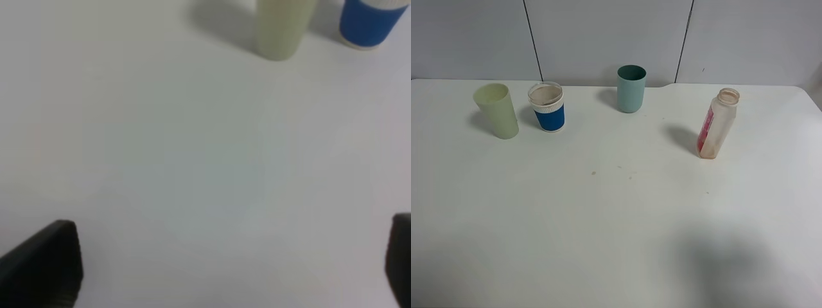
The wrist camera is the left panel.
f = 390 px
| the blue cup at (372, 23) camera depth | 40.3 cm. |
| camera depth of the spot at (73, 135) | 36.3 cm. |
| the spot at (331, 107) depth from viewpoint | 39.4 cm. |
